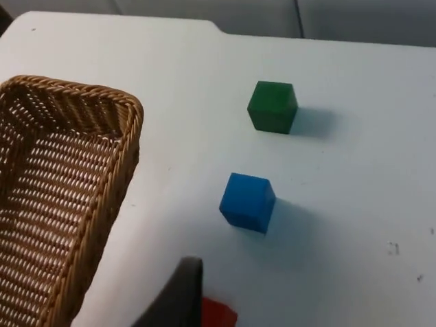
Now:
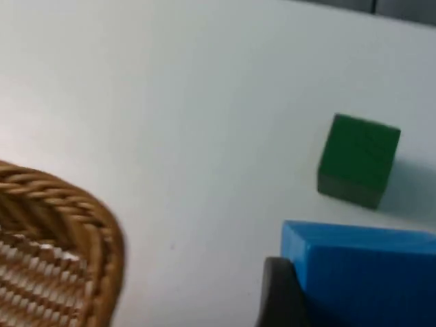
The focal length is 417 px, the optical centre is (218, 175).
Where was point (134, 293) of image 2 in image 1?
[149, 197]
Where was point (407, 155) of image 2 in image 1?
[307, 105]
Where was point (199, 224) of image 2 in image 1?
[187, 157]
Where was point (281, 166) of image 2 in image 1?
[235, 120]
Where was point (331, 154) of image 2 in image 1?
[255, 100]
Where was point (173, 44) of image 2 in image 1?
[172, 61]
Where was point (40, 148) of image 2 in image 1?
hidden
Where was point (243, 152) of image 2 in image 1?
[213, 115]
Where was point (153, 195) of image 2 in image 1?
[160, 145]
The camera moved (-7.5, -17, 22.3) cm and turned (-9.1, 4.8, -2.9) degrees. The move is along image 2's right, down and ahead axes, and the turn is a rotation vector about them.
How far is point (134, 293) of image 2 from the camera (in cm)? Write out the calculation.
Same point in image 1: (149, 197)
Lens distortion: small
Corrected for the turn = (149, 197) rotated by (9.1, -4.8, 2.9) degrees = (113, 126)
Shift in y = 126 - 293 = -167 px
Pixels from centre = 126 - 175 = -49 px
Depth = (focal length * move down - pixels from centre * move ahead) / shift = (417 * (-17) - (-49) * 22.3) / (-167) = (-7089 - (-1092.7)) / (-167) = -5996.3 / (-167) = 35.9 cm
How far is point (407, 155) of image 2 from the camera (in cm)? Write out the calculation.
Same point in image 1: (307, 105)
Lens distortion: small
Corrected for the turn = (307, 105) rotated by (9.1, -4.8, 2.9) degrees = (279, 40)
Shift in x = 279 - 407 = -128 px
Pixels from centre = 279 - 218 = 61 px
Depth = (focal length * move right - pixels from centre * move ahead) / shift = (417 * (-7.5) - 61 * 22.3) / (-128) = (-3127.5 - 1360.3) / (-128) = -4487.8 / (-128) = 35.1 cm
